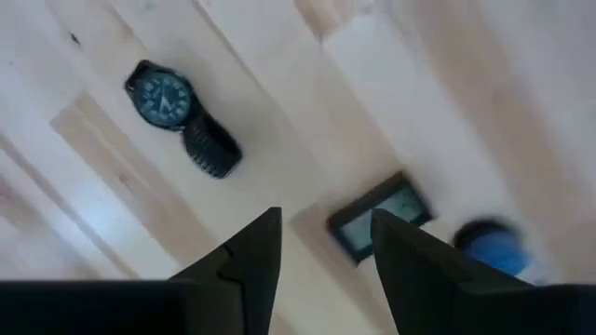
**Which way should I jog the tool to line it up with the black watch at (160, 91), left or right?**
left

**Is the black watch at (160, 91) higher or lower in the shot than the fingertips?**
higher

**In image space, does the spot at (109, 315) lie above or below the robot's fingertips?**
below

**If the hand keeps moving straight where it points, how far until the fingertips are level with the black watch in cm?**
8.6 cm

